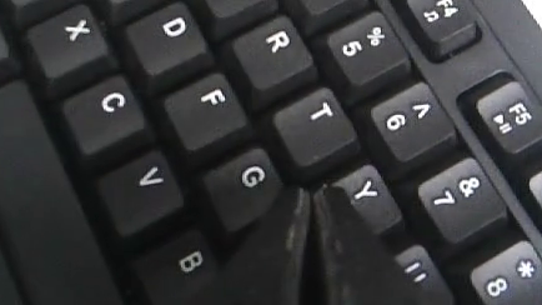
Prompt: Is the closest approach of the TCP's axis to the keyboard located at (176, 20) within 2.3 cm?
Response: no

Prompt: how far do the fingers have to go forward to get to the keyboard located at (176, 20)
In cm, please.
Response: ~3.3 cm

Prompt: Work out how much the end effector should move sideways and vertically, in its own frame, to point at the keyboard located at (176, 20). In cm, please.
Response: left by 2.9 cm / up by 4.1 cm

